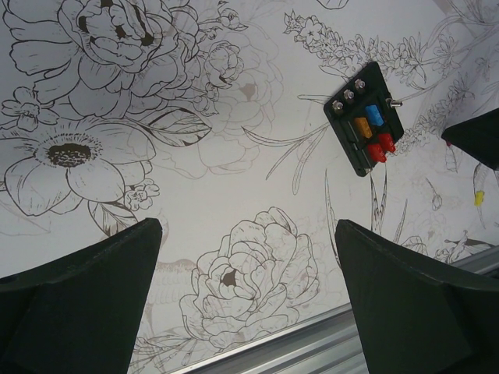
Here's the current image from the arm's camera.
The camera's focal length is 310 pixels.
How far must I translate sideways so my jaws align with the red fuse seen at [387, 143]?
(1) left: 13 cm (2) right: 13 cm
2
Could you tell me how far to the left or right the yellow fuse seen at [361, 122] is from the fingers?
(1) right: 10 cm (2) left: 10 cm
1
Tell me how much farther the gripper must advance to line up with the yellow fuse seen at [361, 122].
(1) 12 cm (2) 21 cm
1
